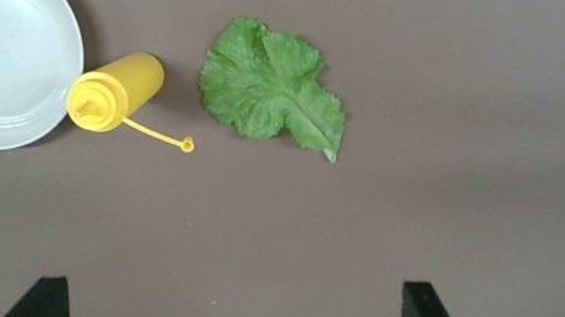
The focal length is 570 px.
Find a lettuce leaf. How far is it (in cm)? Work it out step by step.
Location: (260, 85)
Endpoints: (205, 64), (341, 104)
Apparent size = √((341 − 205)² + (104 − 64)²) = 142 px
True size ≈ 14.2 cm
Distance from the camera = focal length × true size / apparent size = 570 × 14.2 / 142 = 57.0 cm
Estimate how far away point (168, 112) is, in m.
0.584
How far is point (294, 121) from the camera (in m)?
0.565
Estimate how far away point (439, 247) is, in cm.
60.7
